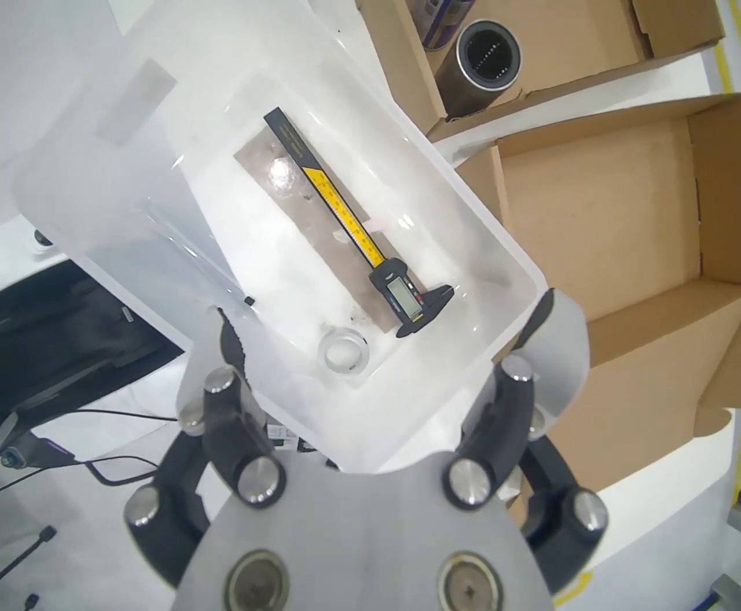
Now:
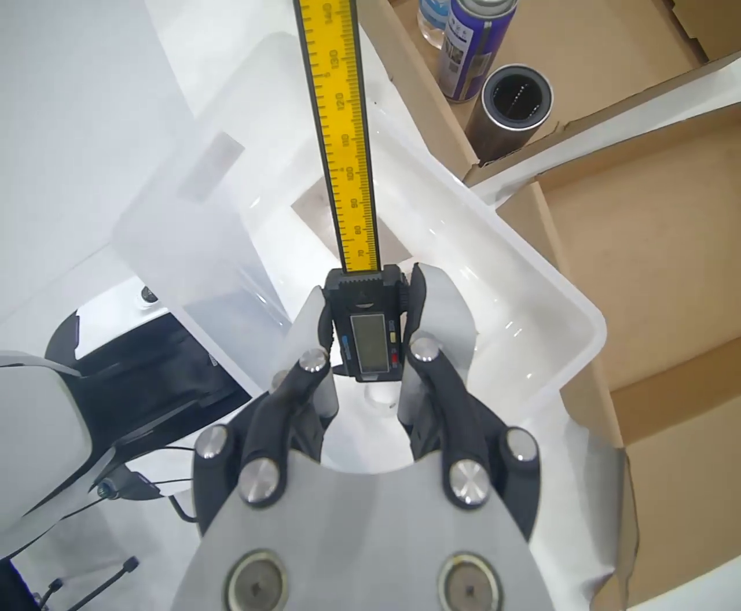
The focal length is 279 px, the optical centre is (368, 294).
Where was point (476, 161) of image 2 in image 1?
[444, 114]
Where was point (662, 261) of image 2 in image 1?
[582, 236]
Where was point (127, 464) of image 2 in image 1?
[33, 430]
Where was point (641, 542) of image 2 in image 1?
hidden
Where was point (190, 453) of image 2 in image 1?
[109, 417]
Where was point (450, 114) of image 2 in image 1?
[424, 60]
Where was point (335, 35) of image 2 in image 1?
out of view
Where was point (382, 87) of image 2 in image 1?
[347, 16]
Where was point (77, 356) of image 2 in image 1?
out of view
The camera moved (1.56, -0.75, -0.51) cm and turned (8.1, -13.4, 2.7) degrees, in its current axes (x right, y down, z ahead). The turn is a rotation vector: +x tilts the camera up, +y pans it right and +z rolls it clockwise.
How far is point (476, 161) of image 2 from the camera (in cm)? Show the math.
Match in image 1: (444, 114)
Lens distortion: small
Corrected for the turn = (444, 114) rotated by (-8.1, 13.4, -2.7) degrees = (503, 148)
Parallax in x = 503 - 476 = 27 px
Pixels from centre = 503 - 368 = 135 px
Depth = (focal length * move right - pixels from centre * move ahead) / parallax = (279 * 1.56 - 135 * (-0.51)) / 27 = (435.24 - (-68.85)) / 27 = 504.09 / 27 = 18.7 cm
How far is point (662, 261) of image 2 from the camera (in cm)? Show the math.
Match in image 1: (582, 236)
Lens distortion: too large to triangulate
Depth ≈ 24.4 cm
